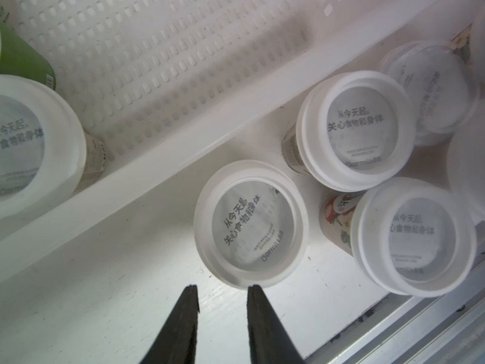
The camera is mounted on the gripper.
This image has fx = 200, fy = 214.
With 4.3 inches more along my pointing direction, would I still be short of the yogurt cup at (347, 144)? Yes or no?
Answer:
no
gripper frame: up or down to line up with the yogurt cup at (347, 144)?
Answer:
up
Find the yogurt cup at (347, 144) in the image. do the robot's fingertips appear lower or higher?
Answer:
lower
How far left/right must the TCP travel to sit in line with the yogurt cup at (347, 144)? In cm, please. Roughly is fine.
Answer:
8 to the right
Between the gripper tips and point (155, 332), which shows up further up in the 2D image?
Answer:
the gripper tips
